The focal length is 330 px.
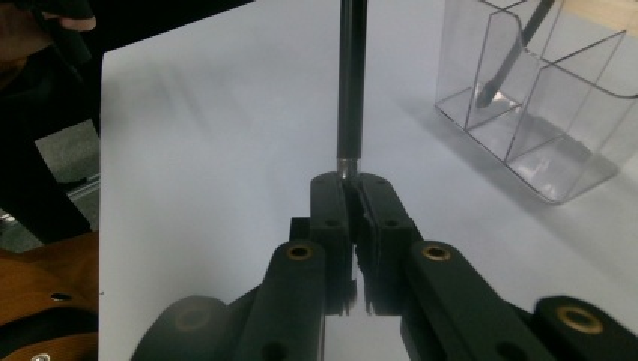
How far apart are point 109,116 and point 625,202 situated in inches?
18.59

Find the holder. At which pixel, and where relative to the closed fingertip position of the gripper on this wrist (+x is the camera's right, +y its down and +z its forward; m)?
(542,97), offset (0.115, -0.052, 0.067)

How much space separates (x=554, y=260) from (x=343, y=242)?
177mm

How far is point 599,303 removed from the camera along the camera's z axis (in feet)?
0.56

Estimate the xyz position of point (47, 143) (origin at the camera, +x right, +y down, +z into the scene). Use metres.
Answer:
(-1.334, -0.177, 1.596)

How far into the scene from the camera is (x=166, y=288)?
221 millimetres

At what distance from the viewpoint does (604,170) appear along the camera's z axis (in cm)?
19.8

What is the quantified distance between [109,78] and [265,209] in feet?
1.12

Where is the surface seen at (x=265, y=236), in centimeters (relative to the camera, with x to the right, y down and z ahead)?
(-3.8, 4.1, 23.3)

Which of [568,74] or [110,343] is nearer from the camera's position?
[568,74]

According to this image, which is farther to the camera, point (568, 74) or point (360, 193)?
point (568, 74)

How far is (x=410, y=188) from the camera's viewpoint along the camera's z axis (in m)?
0.24

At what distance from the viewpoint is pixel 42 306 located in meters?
0.25

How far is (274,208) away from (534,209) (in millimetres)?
177

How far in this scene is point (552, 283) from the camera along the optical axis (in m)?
0.18

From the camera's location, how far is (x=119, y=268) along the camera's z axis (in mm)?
238

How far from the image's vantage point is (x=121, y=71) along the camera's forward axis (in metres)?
0.44

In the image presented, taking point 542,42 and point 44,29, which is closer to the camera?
point 542,42
